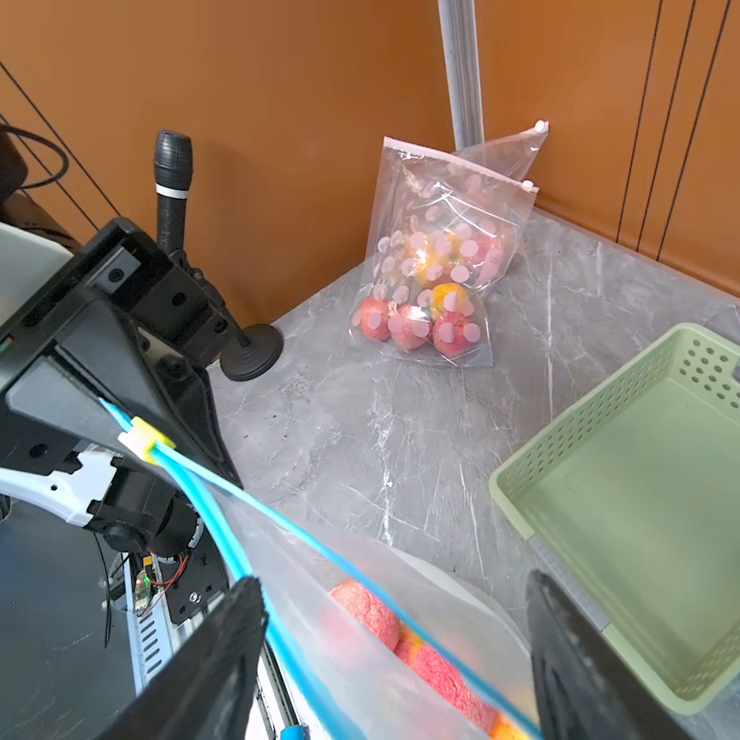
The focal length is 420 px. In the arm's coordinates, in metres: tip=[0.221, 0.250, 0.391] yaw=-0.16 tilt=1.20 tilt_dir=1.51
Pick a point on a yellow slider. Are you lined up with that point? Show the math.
Yellow slider: at (144, 439)
Where the gripper would land if lowered vertically: (493, 719)
Offset right in the picture ≈ -0.081 m
Offset up in the picture ≈ 0.045 m
Picture right, in the arm's axes = (cos(yaw), sin(yaw)) = (cos(-0.16), sin(-0.16)) = (0.987, -0.159)
Picture up, in the arm's axes = (-sin(yaw), cos(yaw)) = (0.159, 0.987)
Move = offset right × picture right + offset up × picture up = -0.081 × (0.987, -0.159) + 0.045 × (0.159, 0.987) = (-0.073, 0.057) m
Goal = tip + move = (0.221, 0.250) + (-0.073, 0.057) = (0.148, 0.307) m
Distance to move = √((-0.073)² + 0.057²) = 0.093 m
Lined up (within 0.02 m)? 0.093 ≥ 0.02, so no
